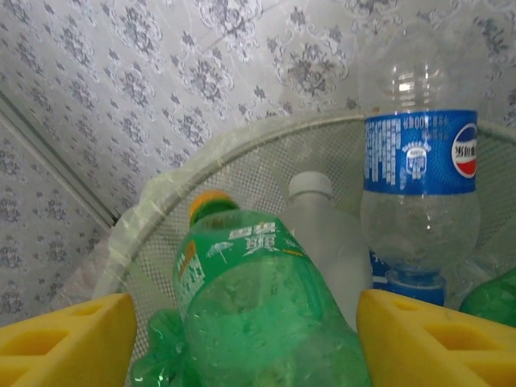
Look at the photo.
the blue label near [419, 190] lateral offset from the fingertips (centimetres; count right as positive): 9
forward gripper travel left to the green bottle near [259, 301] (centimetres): 2
